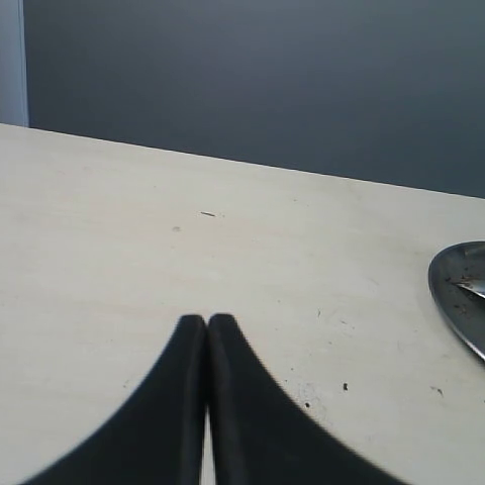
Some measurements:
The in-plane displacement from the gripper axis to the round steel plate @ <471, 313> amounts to 252 mm to the right and 175 mm down.
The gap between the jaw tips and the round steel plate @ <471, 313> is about 435 mm.
